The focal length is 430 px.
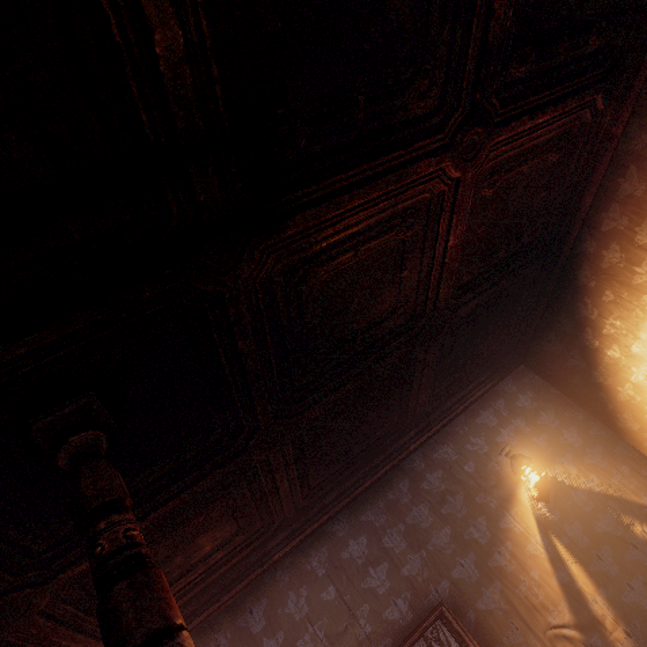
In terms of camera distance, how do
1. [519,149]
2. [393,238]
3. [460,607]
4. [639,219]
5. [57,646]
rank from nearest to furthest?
[393,238], [519,149], [57,646], [639,219], [460,607]

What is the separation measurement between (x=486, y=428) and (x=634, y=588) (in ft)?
6.74

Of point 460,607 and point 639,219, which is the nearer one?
point 639,219

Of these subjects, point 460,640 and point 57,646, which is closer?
point 57,646

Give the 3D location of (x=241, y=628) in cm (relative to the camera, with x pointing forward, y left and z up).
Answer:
(457, 80, -298)

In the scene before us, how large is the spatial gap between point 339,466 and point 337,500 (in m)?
0.60

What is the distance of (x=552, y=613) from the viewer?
14.8 feet

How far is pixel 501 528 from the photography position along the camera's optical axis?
16.5 feet

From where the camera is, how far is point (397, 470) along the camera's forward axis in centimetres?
553

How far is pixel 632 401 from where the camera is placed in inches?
207

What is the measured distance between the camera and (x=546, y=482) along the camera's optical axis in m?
5.13

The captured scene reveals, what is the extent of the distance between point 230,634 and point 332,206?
435 cm

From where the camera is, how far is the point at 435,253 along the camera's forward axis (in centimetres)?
349

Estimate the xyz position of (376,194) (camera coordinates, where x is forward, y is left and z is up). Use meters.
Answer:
(2.64, -0.34, 0.82)

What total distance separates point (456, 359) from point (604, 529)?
2404 mm

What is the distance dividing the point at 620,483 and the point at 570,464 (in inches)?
21.6

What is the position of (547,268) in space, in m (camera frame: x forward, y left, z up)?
(5.18, -2.72, 0.69)

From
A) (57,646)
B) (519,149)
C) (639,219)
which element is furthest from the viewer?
(639,219)

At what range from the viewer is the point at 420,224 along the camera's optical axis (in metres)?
3.11

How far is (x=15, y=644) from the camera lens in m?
3.20

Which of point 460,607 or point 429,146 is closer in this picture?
point 429,146

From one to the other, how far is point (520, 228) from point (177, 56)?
11.9 ft

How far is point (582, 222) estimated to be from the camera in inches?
180
